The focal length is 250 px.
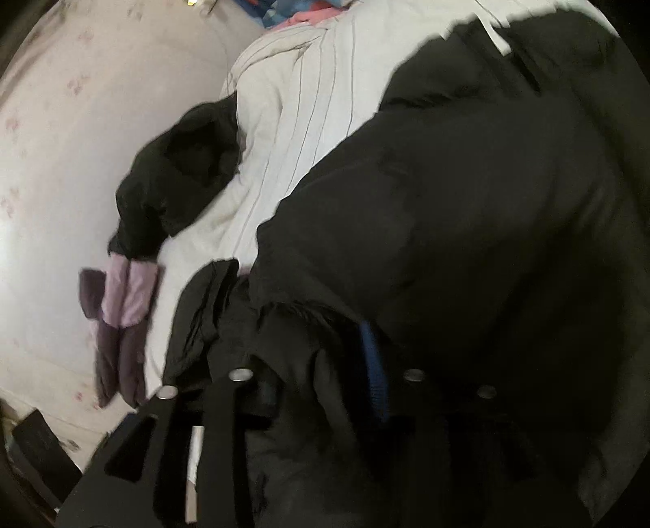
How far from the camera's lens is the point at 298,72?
412 mm

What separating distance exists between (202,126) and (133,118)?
1.908ft

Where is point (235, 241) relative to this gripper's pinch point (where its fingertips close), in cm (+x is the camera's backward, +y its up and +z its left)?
(-28.1, 7.5, 15.0)

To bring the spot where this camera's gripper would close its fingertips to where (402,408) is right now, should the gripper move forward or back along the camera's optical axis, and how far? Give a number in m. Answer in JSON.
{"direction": "back", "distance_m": 0.076}

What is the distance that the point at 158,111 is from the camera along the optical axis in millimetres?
701

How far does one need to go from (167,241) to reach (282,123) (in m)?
0.340

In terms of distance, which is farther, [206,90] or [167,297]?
[206,90]

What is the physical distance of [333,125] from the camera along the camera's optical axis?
295 mm

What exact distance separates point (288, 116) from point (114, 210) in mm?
717

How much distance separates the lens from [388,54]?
0.236m

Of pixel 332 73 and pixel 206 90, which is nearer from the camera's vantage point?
pixel 332 73

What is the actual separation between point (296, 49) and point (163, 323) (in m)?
0.657

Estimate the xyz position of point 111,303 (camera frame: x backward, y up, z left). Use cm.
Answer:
(-35.3, -7.6, 41.1)

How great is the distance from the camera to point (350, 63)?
0.292 meters

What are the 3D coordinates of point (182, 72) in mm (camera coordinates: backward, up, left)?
(-720, 839, 616)

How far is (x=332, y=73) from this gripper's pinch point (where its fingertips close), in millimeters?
400

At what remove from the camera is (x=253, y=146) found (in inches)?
18.62

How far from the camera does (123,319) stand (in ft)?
1.217

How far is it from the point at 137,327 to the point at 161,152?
1.166 ft

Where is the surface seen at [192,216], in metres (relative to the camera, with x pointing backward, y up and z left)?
(-0.435, 0.093, 0.253)

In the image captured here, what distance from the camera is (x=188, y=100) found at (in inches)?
30.59

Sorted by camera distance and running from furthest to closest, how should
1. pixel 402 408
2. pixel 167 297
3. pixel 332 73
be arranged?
pixel 167 297, pixel 332 73, pixel 402 408

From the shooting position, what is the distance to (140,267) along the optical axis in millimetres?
430

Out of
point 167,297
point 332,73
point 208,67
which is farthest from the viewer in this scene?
point 208,67

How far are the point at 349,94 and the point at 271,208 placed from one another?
19.9 centimetres

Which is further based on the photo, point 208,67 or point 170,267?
point 208,67

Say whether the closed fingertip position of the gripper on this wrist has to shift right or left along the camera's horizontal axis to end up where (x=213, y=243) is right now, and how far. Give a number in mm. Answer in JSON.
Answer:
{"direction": "left", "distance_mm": 214}
